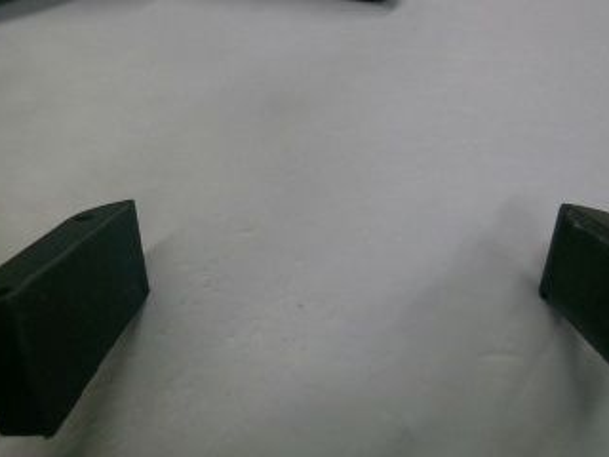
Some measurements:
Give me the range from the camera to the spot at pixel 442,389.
3.4 in
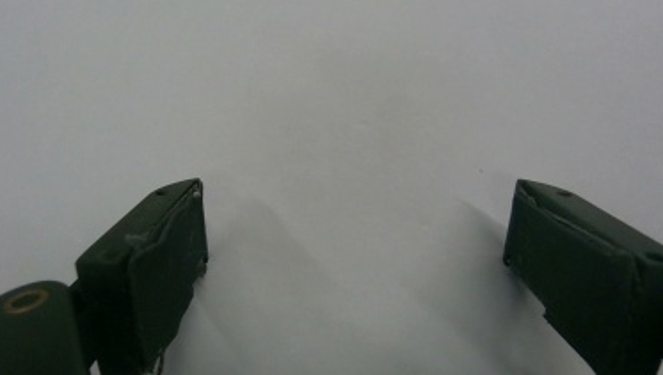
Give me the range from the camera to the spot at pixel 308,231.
4.2 in
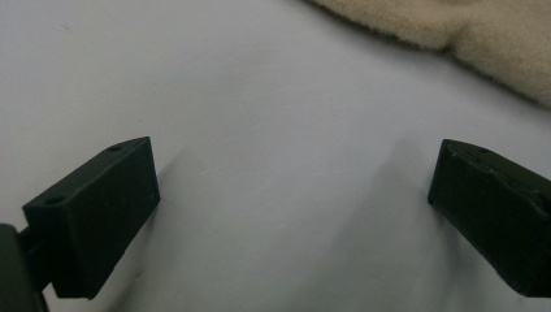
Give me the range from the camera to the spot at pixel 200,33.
5.1 in
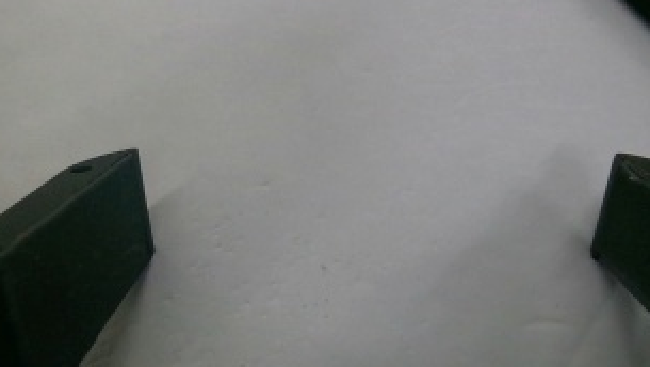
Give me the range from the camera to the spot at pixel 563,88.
4.4 in
